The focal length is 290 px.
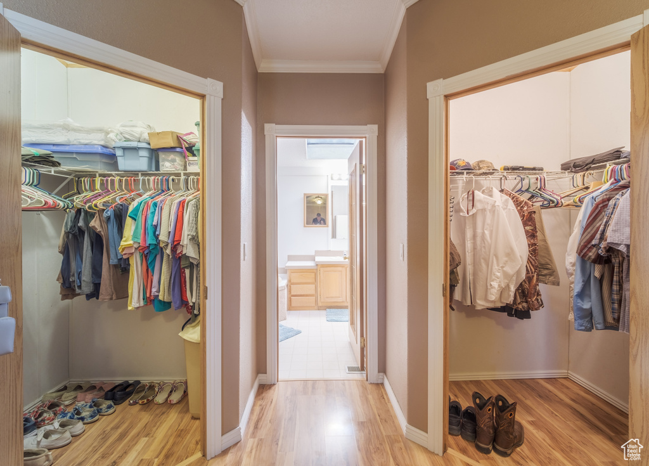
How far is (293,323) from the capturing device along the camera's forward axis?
4008 millimetres

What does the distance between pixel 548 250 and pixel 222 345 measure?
2250 mm

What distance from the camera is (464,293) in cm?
204

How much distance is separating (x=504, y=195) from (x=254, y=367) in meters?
2.25

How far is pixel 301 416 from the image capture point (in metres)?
1.98

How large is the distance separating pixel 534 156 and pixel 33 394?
4188 mm

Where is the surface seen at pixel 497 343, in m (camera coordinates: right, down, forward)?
(1.47, 0.94, 2.45)

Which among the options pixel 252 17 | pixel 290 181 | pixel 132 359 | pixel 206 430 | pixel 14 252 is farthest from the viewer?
pixel 290 181

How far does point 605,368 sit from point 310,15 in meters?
3.25

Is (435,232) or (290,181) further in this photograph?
(290,181)

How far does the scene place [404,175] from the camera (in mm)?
1790

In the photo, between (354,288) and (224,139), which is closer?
(224,139)

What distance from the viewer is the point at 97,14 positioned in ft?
4.00

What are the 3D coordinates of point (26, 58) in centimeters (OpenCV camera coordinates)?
(-209, -123, 203)

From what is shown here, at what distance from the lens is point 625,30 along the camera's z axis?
43.8 inches

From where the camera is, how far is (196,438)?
1.77 metres

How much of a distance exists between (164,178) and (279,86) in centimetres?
116

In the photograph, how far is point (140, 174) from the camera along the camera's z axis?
2.12m

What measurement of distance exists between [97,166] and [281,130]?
1.36 metres

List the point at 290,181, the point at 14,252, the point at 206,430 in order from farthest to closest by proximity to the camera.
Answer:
the point at 290,181 → the point at 206,430 → the point at 14,252

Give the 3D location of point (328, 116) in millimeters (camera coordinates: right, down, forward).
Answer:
(34, -961, 2385)

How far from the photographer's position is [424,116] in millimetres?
1652

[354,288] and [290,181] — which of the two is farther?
[290,181]
